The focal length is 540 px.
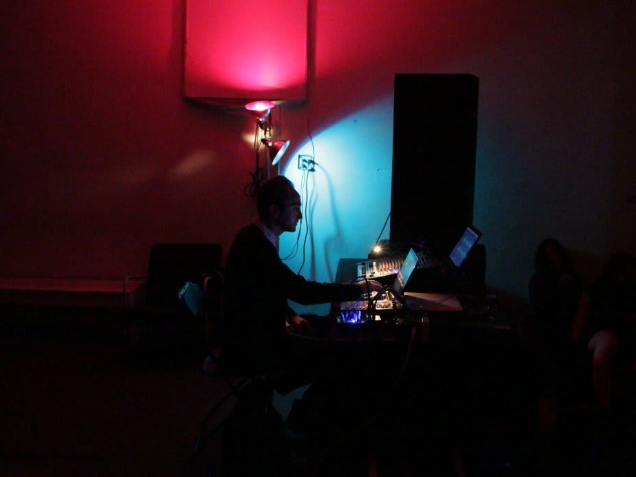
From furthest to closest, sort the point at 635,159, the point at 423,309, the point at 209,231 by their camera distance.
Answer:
the point at 209,231 → the point at 635,159 → the point at 423,309

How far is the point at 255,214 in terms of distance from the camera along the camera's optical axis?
418 centimetres

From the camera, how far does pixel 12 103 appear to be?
4326 millimetres

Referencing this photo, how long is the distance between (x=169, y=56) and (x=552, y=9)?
277 cm

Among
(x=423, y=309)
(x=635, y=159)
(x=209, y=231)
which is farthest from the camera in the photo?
(x=209, y=231)

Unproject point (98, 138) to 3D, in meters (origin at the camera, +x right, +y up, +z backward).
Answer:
(-1.74, 0.80, -4.28)

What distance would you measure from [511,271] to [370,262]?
4.86 feet

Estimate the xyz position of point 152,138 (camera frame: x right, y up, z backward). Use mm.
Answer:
(-1299, 788, -4237)

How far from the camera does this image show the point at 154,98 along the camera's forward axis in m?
4.19

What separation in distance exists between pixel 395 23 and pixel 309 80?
2.41 feet

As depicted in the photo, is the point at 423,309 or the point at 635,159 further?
the point at 635,159

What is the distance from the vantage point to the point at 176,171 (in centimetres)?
425

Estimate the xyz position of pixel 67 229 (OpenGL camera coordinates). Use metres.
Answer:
(-2.05, 0.08, -4.40)

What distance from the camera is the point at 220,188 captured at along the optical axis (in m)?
4.23

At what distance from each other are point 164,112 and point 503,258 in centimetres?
277

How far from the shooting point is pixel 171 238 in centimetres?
432

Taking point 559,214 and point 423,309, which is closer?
point 423,309

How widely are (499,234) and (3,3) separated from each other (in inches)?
166

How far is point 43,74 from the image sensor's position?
427 cm

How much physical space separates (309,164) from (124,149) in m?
1.48

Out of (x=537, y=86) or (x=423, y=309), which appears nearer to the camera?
(x=423, y=309)

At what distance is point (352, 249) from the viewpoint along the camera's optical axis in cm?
409

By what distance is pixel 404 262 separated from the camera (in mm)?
2537
